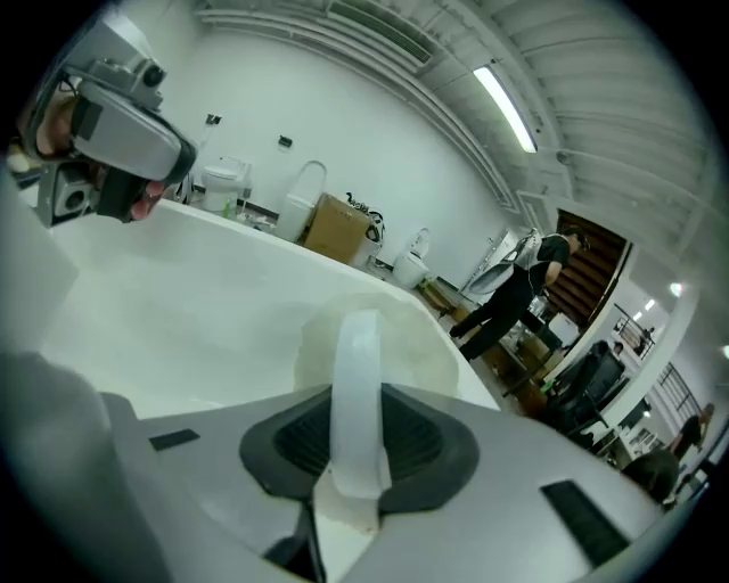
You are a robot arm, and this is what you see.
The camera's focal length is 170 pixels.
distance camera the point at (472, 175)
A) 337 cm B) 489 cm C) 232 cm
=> C
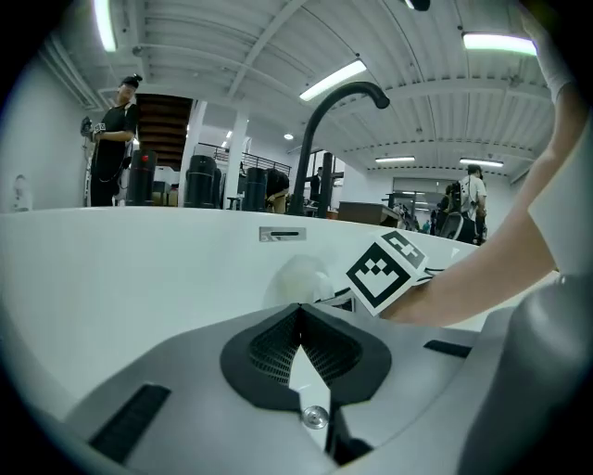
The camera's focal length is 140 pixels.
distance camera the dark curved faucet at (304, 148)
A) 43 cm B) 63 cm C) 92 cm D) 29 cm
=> D
